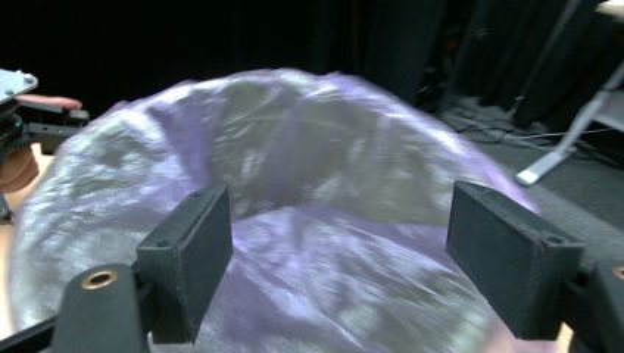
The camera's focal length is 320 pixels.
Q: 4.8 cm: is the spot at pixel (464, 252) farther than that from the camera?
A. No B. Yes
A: B. Yes
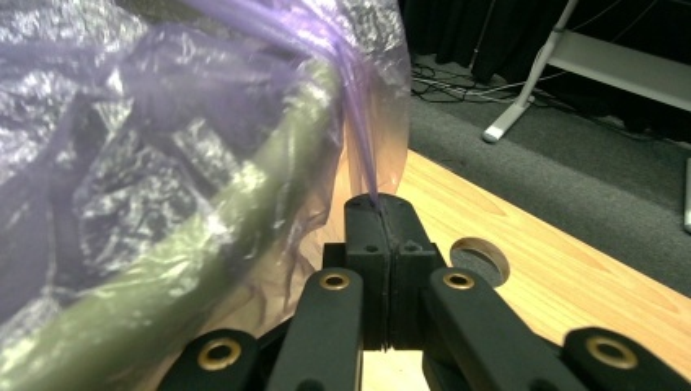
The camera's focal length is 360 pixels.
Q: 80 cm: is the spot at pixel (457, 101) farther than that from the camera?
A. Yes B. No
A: A. Yes
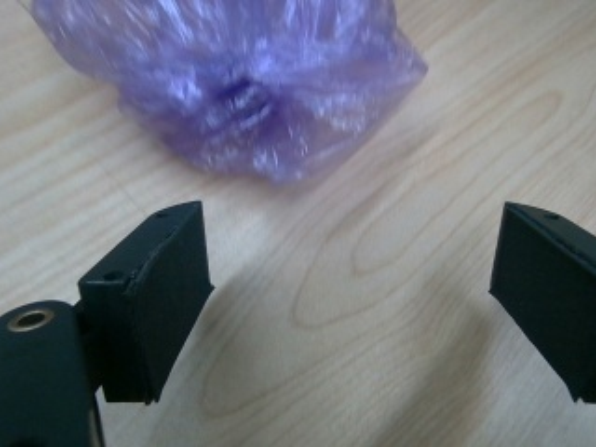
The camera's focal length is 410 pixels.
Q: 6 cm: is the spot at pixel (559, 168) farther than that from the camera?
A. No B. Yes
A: B. Yes
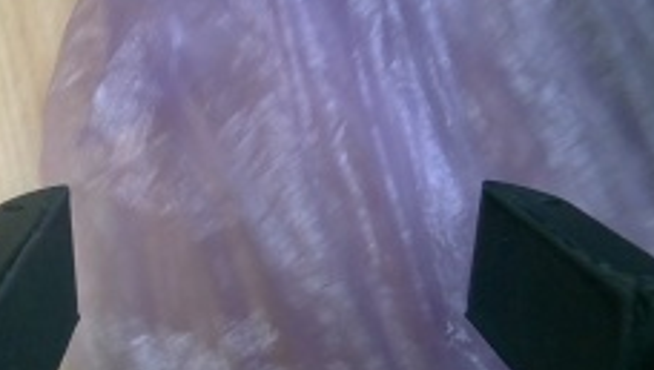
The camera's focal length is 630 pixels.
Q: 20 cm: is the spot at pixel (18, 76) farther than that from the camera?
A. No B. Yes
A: A. No
